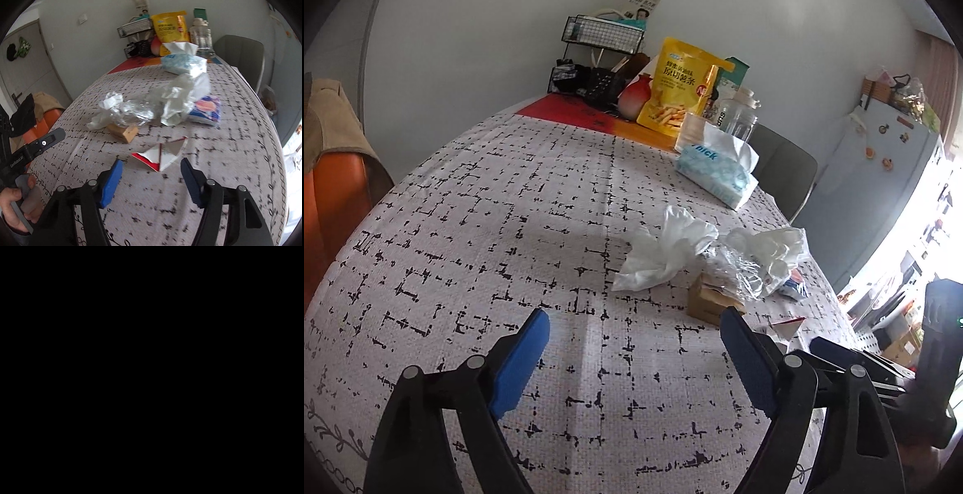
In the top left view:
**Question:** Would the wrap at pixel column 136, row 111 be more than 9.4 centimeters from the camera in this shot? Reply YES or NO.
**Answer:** YES

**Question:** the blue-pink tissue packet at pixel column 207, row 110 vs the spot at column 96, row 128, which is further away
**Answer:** the spot at column 96, row 128

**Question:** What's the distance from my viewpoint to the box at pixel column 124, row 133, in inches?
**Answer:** 7.1 inches

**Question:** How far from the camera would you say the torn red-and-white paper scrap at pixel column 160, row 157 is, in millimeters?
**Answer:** 162 millimeters

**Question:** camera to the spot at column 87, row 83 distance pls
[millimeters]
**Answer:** 1214 millimeters

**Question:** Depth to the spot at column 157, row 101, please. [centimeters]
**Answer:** 20.0 centimeters

